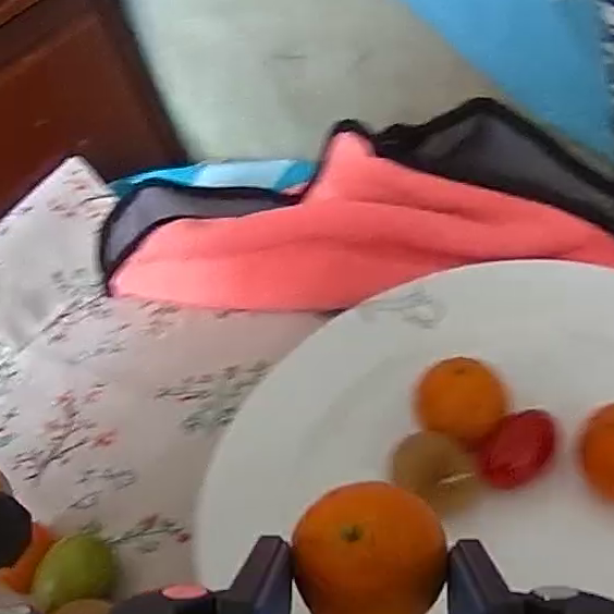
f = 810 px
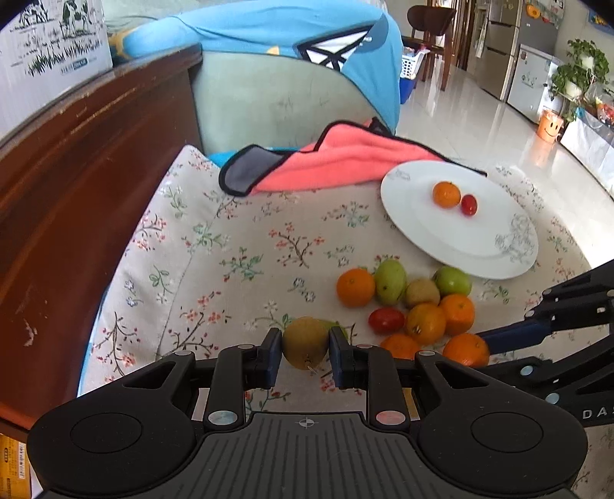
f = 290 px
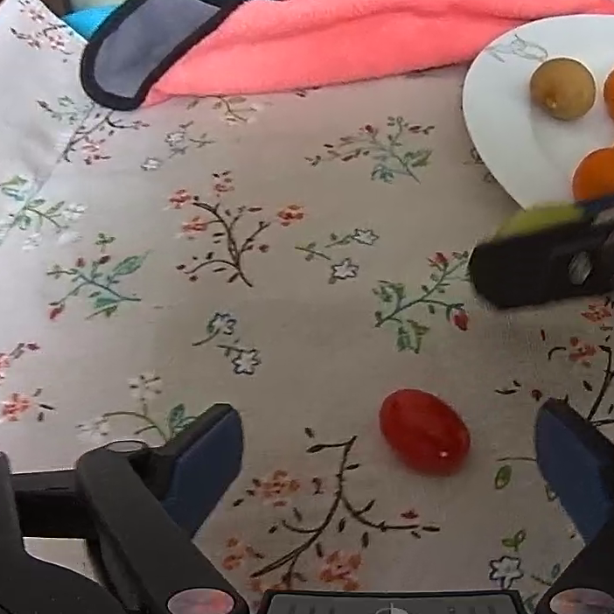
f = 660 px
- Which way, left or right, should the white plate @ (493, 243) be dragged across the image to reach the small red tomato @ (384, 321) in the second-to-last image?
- Left
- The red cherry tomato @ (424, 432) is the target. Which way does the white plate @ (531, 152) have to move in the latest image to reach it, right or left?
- Left
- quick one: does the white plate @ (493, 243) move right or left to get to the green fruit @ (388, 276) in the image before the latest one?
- Left
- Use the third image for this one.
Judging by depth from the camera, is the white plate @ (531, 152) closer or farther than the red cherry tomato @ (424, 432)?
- Farther
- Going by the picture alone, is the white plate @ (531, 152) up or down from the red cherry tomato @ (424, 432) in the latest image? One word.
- Up
